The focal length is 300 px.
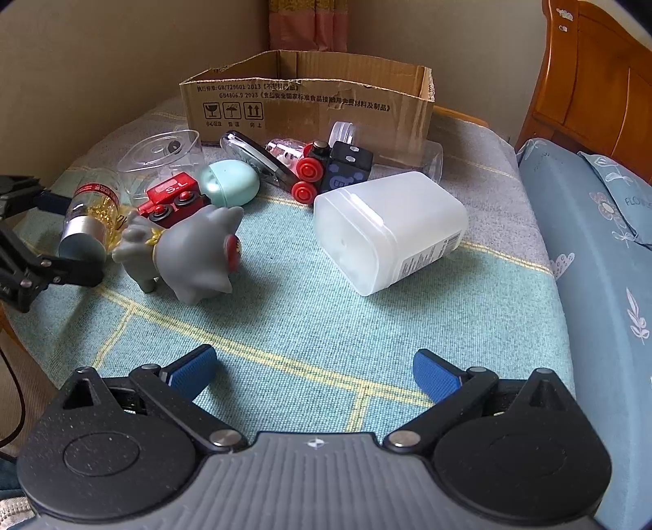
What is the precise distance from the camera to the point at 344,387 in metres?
0.14

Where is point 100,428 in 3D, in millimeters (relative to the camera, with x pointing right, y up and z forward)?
(-49, -34, 50)

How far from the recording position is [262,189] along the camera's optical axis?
0.25m

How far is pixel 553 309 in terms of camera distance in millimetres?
173

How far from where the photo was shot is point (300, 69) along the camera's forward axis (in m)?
0.41

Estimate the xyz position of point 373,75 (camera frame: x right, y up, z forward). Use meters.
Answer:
(0.090, 0.320, 0.391)

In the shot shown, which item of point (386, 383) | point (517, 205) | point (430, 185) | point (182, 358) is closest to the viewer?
point (182, 358)

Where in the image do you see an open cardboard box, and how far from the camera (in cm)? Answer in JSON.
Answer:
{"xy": [306, 102], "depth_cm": 23.8}

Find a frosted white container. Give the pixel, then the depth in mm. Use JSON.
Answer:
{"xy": [391, 228], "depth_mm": 155}

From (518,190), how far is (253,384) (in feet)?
1.07

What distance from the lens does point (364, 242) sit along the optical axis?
156 mm

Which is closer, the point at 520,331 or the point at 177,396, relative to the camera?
the point at 177,396

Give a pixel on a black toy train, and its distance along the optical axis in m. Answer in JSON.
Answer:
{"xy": [318, 155], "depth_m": 0.196}

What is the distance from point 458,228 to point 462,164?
0.17 m

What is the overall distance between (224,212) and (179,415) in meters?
0.12

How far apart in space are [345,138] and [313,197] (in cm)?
5.4

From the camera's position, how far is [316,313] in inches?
6.75

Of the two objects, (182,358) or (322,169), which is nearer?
(182,358)

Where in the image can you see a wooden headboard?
(591,78)

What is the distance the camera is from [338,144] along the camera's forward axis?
0.656 feet

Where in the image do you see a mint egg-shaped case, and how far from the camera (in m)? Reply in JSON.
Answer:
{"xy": [230, 184], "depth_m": 0.215}

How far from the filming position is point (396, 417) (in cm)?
13.3
